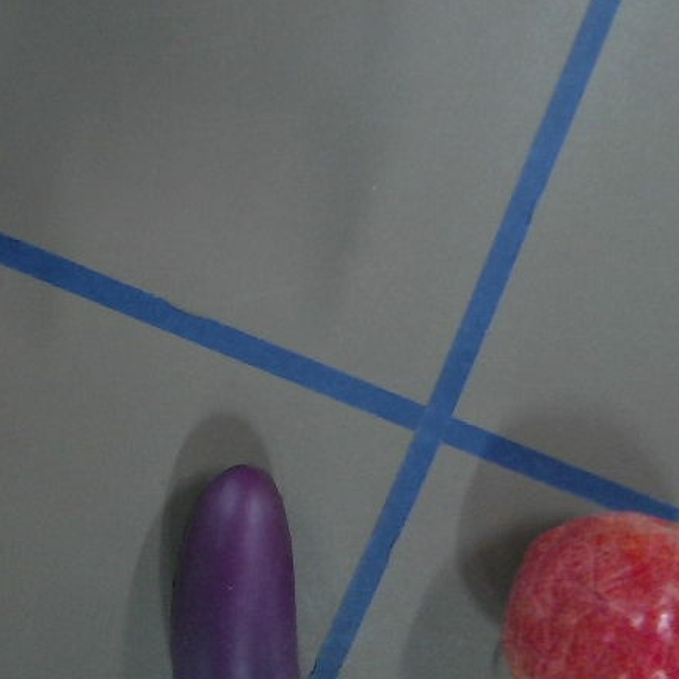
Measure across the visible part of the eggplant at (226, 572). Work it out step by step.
Physical span ≈ 3.5 cm
Opposite edges: (177, 572), (292, 572)
Apparent span = 292 - 177 = 115 px
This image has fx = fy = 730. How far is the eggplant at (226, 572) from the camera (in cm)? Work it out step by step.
Distance = focal length * physical span / apparent span = 730 * 3.5 / 115 = 22.2 cm
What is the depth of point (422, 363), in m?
0.239
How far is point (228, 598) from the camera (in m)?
0.216
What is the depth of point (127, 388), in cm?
23.6
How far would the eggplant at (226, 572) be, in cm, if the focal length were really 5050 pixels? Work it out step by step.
Distance = focal length * physical span / apparent span = 5050 * 3.5 / 115 = 153.7 cm
